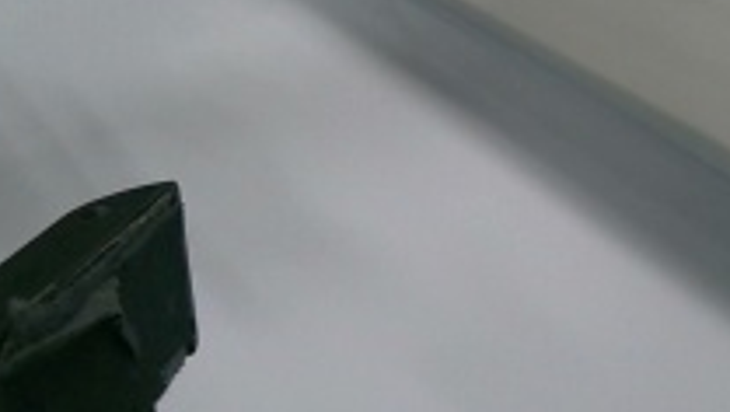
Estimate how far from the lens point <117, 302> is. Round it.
~8 cm
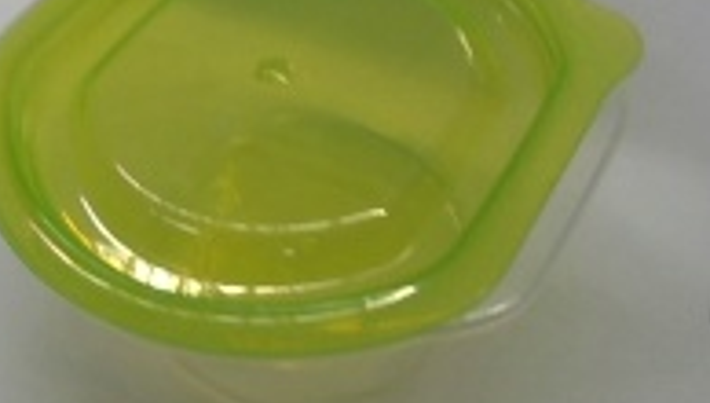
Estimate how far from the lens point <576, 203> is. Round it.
~19 cm
